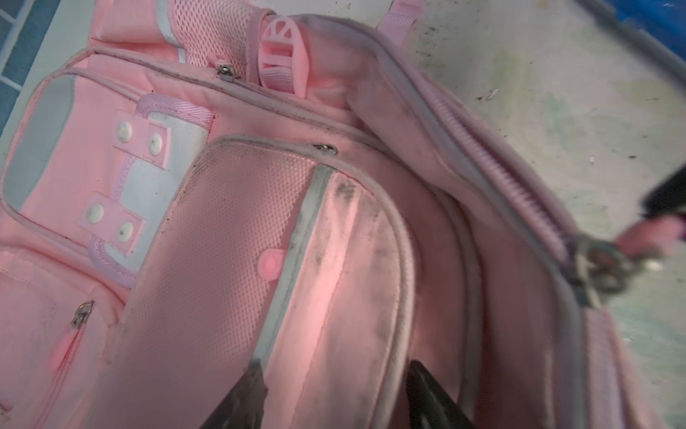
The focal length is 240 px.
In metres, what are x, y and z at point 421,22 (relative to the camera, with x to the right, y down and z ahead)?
(0.074, -0.168, 0.204)

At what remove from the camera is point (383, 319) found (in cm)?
8.5

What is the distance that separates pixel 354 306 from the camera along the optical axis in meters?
0.091

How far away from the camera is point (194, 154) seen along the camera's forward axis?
0.159 m

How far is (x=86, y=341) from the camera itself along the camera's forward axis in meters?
0.156

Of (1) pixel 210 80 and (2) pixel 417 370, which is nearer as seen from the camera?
(2) pixel 417 370

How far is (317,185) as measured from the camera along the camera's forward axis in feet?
0.330

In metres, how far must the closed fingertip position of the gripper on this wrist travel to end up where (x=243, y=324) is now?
0.041

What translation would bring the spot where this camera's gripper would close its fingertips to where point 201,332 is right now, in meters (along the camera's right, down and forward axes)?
(-0.060, -0.009, 0.017)

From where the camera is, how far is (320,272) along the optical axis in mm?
95

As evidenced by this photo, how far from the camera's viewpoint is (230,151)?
0.129 meters

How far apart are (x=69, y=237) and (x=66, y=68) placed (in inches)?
5.00

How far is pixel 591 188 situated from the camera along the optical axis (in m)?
0.162

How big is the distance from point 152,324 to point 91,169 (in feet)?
0.442

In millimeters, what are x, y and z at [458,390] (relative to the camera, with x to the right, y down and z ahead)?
(49, 57, 93)

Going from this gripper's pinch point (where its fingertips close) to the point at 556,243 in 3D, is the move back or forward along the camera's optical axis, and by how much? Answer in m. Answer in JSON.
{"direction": "back", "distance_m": 0.037}

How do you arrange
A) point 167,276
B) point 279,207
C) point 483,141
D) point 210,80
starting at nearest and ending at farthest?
1. point 483,141
2. point 279,207
3. point 167,276
4. point 210,80

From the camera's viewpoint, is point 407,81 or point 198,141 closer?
point 407,81

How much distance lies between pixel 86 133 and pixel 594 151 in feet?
1.207

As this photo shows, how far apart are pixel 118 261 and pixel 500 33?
32.3 cm

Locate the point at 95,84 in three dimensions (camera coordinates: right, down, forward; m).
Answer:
(-0.181, -0.108, 0.183)

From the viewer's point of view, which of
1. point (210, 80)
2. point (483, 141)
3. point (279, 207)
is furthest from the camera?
point (210, 80)

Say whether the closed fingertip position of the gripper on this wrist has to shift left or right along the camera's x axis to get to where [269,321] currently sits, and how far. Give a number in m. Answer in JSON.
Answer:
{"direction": "left", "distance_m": 0.025}

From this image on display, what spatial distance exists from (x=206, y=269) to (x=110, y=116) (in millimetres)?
157

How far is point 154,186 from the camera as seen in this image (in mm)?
165

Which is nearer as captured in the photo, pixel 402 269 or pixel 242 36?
pixel 402 269
